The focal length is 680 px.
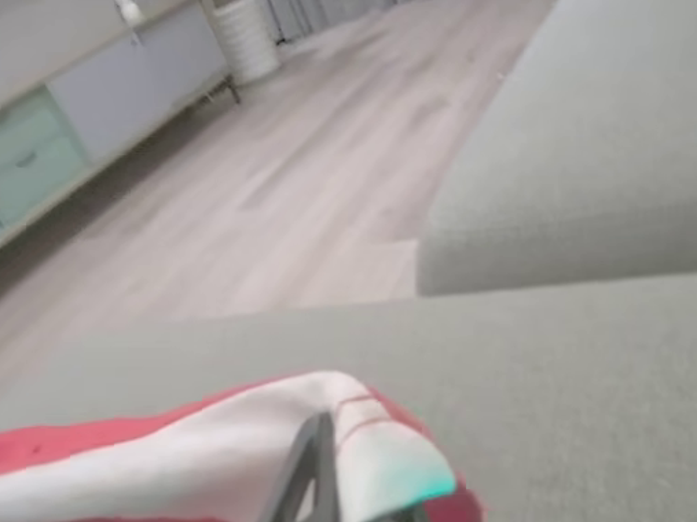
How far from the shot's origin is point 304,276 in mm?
1525

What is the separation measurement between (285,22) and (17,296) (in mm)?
2672

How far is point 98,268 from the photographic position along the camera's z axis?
2.12m

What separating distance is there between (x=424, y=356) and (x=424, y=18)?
3.21 m

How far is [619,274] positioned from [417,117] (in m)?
1.63

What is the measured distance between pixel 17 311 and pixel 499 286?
183.2 cm

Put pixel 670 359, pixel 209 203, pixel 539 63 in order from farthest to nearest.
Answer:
pixel 209 203 → pixel 539 63 → pixel 670 359

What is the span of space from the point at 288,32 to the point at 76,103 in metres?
2.03

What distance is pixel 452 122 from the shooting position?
6.632 ft

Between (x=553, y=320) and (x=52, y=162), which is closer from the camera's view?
(x=553, y=320)

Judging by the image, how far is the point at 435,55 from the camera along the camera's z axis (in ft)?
9.08

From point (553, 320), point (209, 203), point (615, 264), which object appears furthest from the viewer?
point (209, 203)

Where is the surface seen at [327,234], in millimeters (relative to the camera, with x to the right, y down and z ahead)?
(-51, -61, 1680)

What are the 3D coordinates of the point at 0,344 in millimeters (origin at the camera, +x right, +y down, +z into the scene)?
(-998, 236, 1905)

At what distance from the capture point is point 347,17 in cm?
417.3

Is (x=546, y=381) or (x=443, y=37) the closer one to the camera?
(x=546, y=381)

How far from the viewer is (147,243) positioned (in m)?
2.14

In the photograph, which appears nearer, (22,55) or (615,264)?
(615,264)

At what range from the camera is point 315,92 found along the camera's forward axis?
2.99 meters

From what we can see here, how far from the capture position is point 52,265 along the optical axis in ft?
7.67

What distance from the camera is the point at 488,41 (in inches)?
104.14

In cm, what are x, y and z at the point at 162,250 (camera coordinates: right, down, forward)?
(-54.9, -2.7, 202.4)

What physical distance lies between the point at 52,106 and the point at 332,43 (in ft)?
5.55
